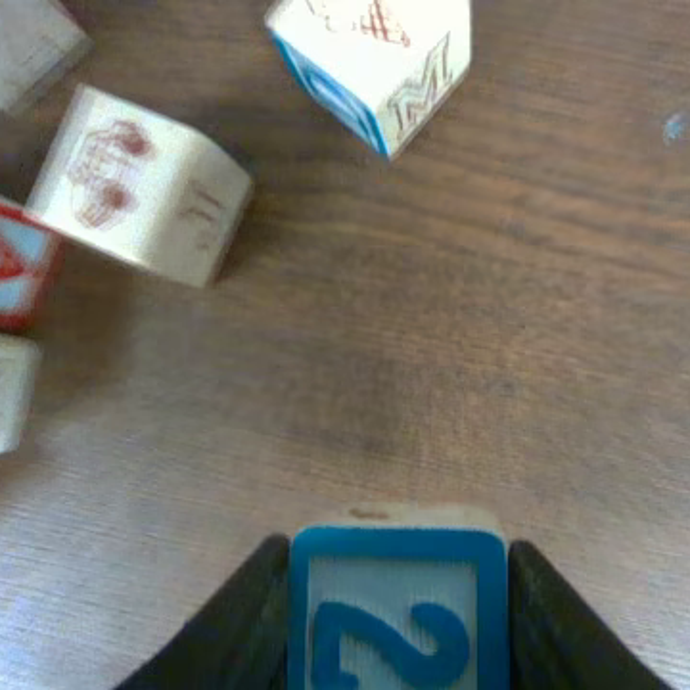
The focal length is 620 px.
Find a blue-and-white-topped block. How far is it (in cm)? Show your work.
Location: (399, 568)
Endpoints: (292, 597), (506, 597)
Size in pixels = 506 - 292 = 214 px
Physical size ≈ 2.7 cm
Depth = focal length · physical size / size in pixels = 620 · 2.7 / 214 = 7.8 cm
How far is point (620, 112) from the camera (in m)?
0.15
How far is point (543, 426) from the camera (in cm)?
14.5
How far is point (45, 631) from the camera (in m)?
0.16
